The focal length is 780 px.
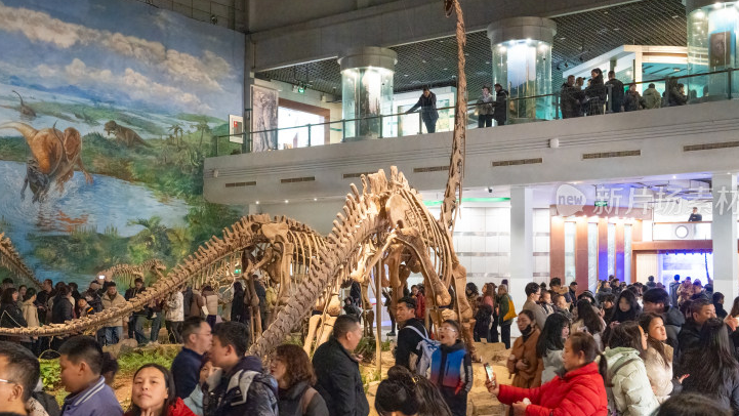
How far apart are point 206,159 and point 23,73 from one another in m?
5.91

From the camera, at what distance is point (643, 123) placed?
15.6 m

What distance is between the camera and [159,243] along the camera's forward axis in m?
22.8

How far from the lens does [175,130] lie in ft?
76.8

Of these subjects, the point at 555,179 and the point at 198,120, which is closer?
the point at 555,179

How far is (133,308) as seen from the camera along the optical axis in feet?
26.1

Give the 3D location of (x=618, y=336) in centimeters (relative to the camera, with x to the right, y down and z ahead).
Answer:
(163, 84, 509)

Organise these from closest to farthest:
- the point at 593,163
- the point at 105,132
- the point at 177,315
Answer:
1. the point at 177,315
2. the point at 593,163
3. the point at 105,132

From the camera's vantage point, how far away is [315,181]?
69.7 ft

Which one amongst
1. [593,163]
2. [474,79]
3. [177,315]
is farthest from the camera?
[474,79]

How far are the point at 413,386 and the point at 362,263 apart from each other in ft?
15.2

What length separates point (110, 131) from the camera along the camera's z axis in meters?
21.8

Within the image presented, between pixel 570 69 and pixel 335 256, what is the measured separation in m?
19.0

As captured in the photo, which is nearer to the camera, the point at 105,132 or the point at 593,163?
the point at 593,163

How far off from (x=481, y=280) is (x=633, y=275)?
5.81 meters

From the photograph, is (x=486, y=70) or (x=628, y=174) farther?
(x=486, y=70)

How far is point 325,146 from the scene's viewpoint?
68.5 feet

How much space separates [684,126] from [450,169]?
250 inches

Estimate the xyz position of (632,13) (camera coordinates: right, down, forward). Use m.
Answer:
(6.66, -4.91, 19.57)

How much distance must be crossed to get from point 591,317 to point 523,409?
327 cm

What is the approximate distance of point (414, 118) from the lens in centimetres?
1924

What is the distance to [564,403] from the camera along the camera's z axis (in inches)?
160

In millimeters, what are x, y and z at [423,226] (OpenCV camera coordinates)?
(666, 232, 9523)
